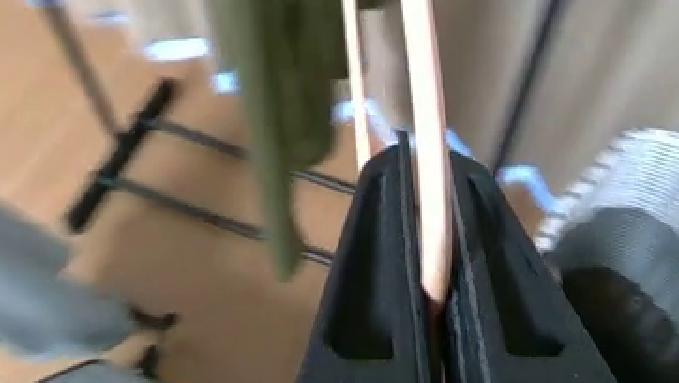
Estimate how far from the lens the spot at 317,231 is. I need it in m. Return JSON. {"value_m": 1.148}
What's the camera's distance to the spot at 466,126 (m)? Return JSON. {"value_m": 1.220}
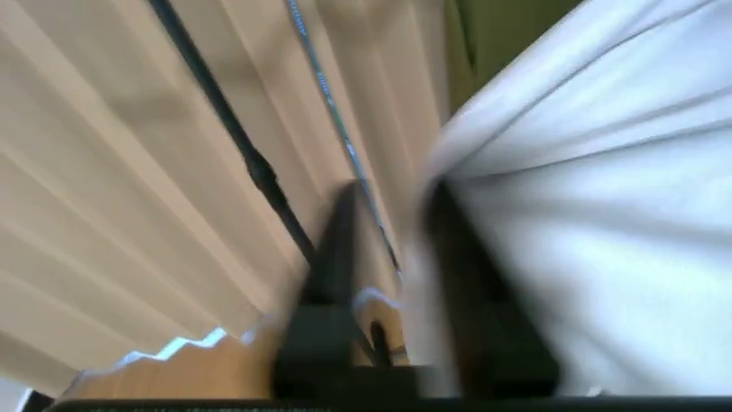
Estimate how far from the lens the spot at 137,393 is. I need it in m. Return JSON. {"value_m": 1.289}
What's the camera's distance to the spot at 44,326 (m)? Return JSON. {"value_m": 1.119}
